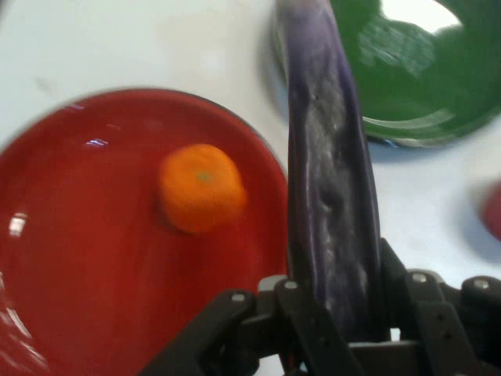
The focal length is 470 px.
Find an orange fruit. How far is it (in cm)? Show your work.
Pixel: (202, 186)
Opposite edges: (185, 147), (213, 227)
Size in pixels = sqrt((213 - 185)**2 + (227 - 147)**2) = 85 px
Real size ~ 6.5 cm
Distance = focal length * real size / size in pixels = 470 * 6.5 / 85 = 35.9 cm
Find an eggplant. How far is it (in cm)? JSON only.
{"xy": [329, 179], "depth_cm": 16.9}
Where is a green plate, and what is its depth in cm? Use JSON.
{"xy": [423, 87], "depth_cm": 41.9}
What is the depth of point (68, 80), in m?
0.410
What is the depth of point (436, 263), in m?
0.369
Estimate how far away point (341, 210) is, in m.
0.165
